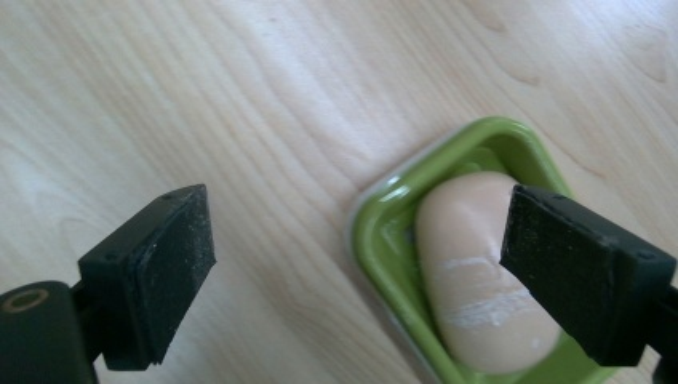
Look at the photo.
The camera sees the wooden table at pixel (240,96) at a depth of 0.164 m.
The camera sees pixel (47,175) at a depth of 0.155 m.
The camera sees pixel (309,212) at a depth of 0.169 m.
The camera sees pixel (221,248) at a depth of 0.164 m.
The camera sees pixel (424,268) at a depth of 0.158 m.
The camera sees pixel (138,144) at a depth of 0.159 m.
